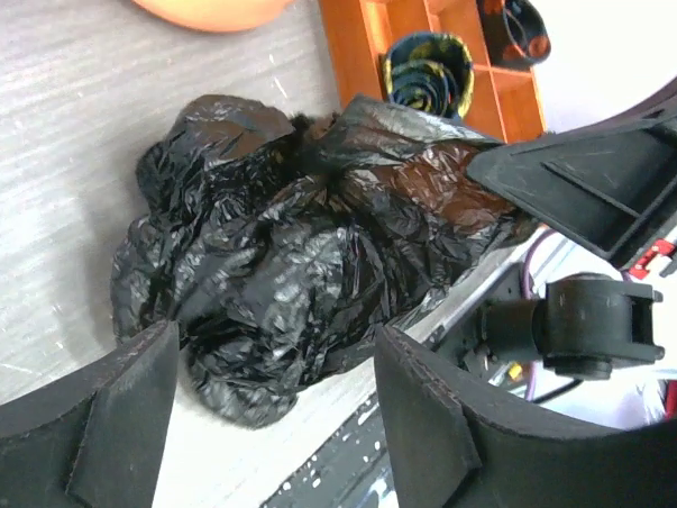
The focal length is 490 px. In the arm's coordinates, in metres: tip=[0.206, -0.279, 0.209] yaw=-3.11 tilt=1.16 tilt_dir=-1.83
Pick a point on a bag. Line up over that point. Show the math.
Bag: pixel (302, 248)
Where the gripper would land: (110, 351)
Gap right in the picture ≈ 0.058 m
Gap up in the picture ≈ 0.048 m
Picture right, in the arm's axes = (cos(yaw), sin(yaw)) = (cos(-3.11), sin(-3.11)) = (-1.000, -0.032)
Picture up, in the arm's axes = (-sin(yaw), cos(yaw)) = (0.032, -1.000)
Move = gap right × picture right + gap up × picture up = 0.058 × (-1.000, -0.032) + 0.048 × (0.032, -1.000) = (-0.056, -0.050) m
Target = tip + move = (0.206, -0.279) + (-0.056, -0.050) = (0.150, -0.329) m
Distance to move = √((-0.056)² + (-0.050)²) = 0.075 m
Lined up before the move (within 0.02 m)? 0.075 ≥ 0.02, so no
